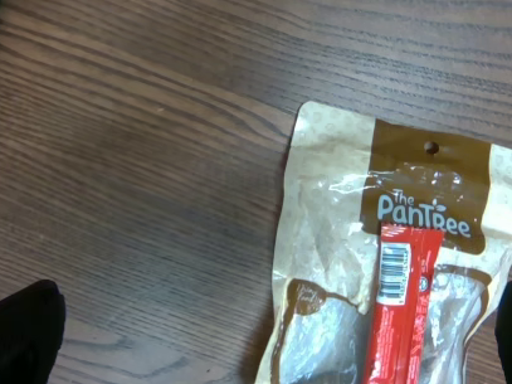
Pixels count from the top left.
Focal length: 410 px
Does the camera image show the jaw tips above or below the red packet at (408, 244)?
below
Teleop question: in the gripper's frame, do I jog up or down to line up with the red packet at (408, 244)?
down
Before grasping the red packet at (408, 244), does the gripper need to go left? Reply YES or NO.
NO
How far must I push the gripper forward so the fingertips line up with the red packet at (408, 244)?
101 millimetres
